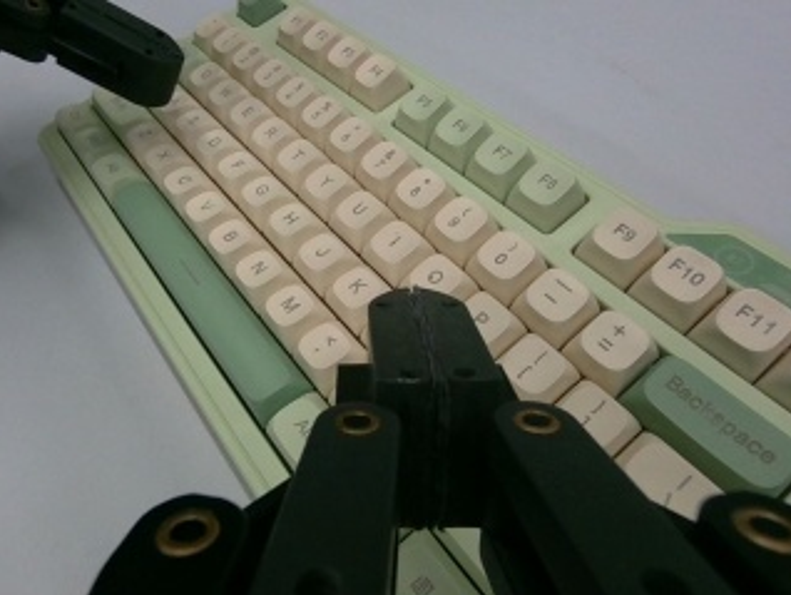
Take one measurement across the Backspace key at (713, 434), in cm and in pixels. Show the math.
True size ≈ 1.7 cm
Edges: (694, 462), (738, 401)
Size in pixels = √((738 − 694)² + (462 − 401)²) = 75 px
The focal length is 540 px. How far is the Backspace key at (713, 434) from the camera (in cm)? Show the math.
Depth = focal length × true size / size in pixels = 540 × 1.7 / 75 = 12.2 cm
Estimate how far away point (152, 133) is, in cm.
22.3
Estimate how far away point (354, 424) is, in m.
0.070
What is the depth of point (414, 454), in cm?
7.6
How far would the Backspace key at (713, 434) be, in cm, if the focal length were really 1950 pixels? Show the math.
Depth = focal length × true size / size in pixels = 1950 × 1.7 / 75 = 44.2 cm
